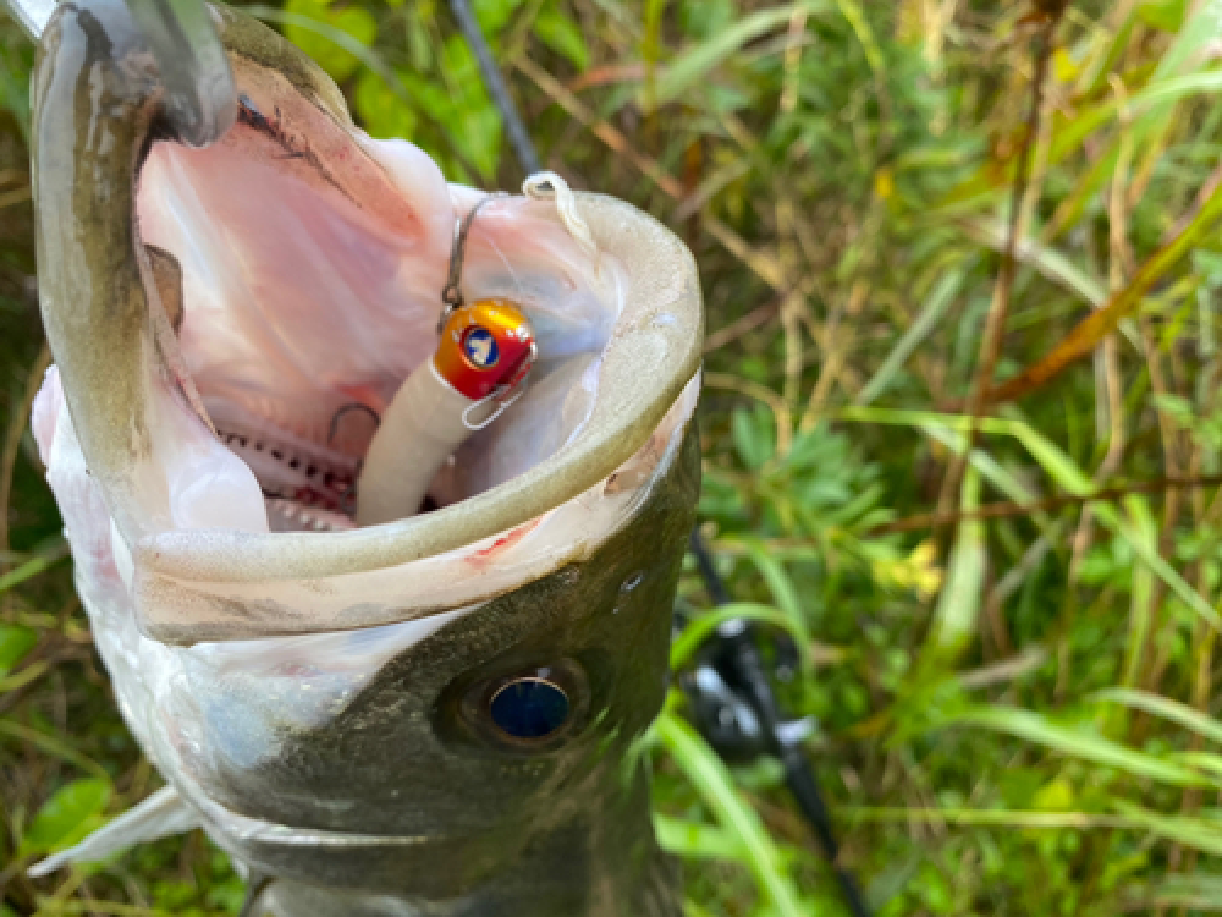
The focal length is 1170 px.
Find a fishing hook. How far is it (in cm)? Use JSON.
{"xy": [460, 257], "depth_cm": 21.6}
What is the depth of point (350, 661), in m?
0.183
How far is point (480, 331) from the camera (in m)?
0.206
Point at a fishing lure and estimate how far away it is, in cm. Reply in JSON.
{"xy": [446, 394], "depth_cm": 21.5}
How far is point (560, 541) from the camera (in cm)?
17.2
